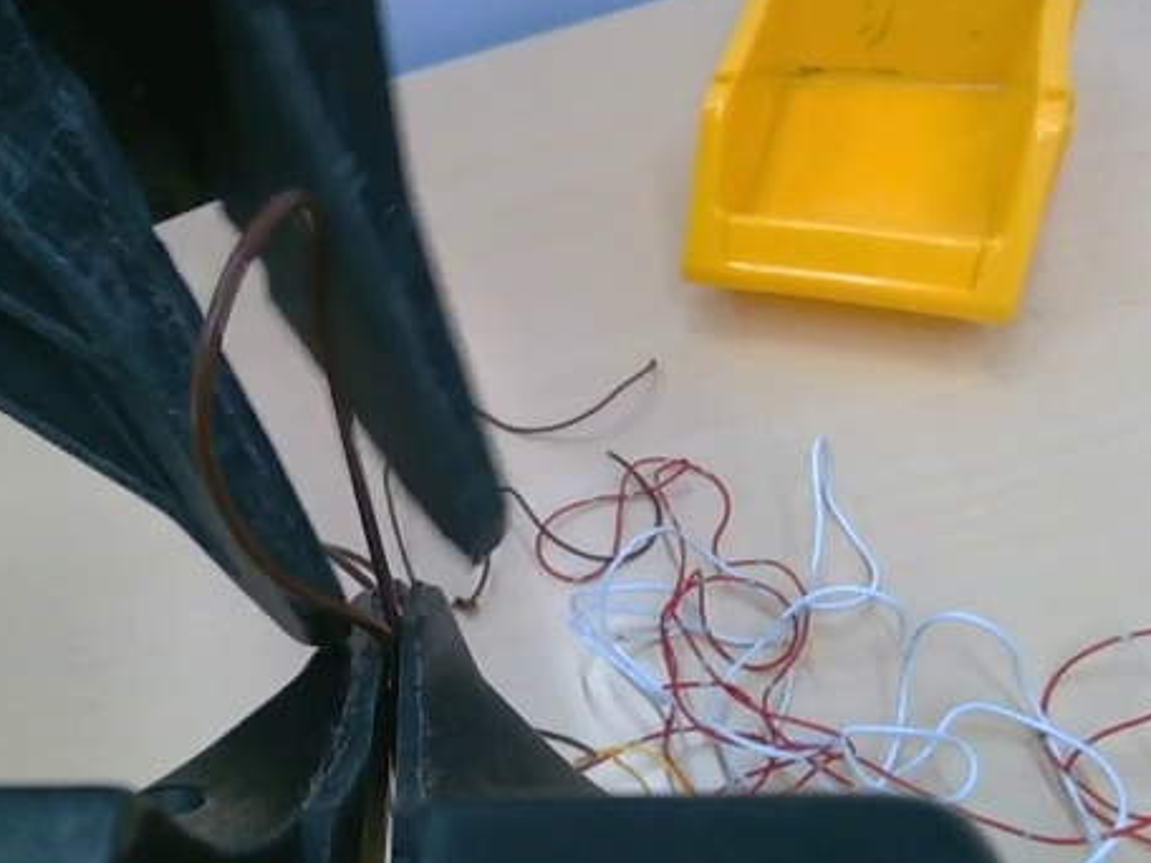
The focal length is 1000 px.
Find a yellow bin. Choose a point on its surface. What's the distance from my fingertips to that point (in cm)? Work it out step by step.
Where the fingertips would meet: at (401, 610), depth ≈ 14.9 cm
Yellow bin: at (887, 109), depth ≈ 45.3 cm
Ahead = object depth − fingertip depth = 45.3 − 14.9 = 30.4 cm
Right of the fingertips ≈ 21.2 cm
Down from the fingertips ≈ -19.0 cm
Distance = √(ahead² + right² + down²) = √(30.4² + 21.2² + (-19.0)²) = 41.6 cm
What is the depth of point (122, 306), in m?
0.101
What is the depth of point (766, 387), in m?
0.383
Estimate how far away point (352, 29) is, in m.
0.107
